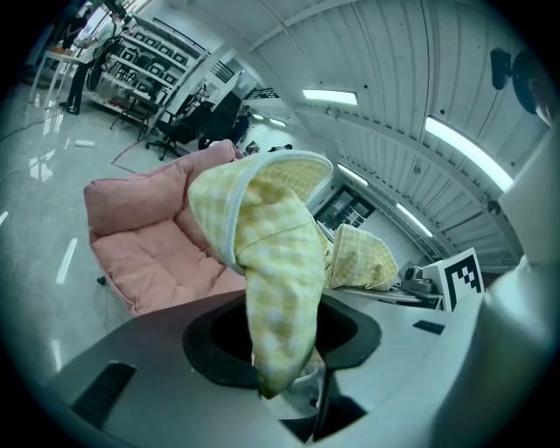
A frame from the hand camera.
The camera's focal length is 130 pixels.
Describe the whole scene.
A wide-angle view shows a gripper with yellow and white checked fabric in front of it, inside a large workshop-like room with a ribbed ceiling and bright strip lights. A pink cushioned seat stands on the shiny floor, with dark office chairs and stocked shelves behind it. A person stands near a table in the far corner, and a black-and-white square marker is visible on the right.
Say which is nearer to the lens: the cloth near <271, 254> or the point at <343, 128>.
cloth near <271, 254>
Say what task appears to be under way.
The gripper seems to be picking up or handling a piece of checked fabric.
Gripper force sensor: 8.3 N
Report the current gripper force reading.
The gripper force reading is 8.3 N.
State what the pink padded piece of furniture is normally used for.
It is normally used for sitting or lounging on.
